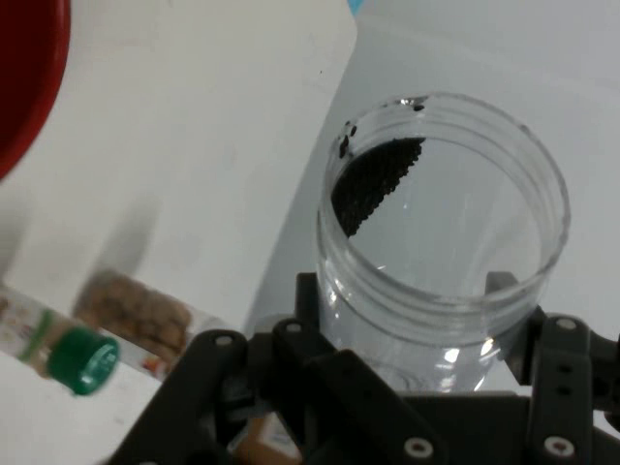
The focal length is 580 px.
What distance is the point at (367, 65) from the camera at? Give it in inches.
45.0 in.

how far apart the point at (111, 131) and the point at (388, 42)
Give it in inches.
31.5 in.

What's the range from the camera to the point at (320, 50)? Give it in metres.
0.749 m.

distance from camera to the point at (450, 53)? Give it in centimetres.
108.4 cm.

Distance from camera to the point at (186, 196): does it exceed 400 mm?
Yes.

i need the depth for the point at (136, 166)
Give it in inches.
18.8 in.

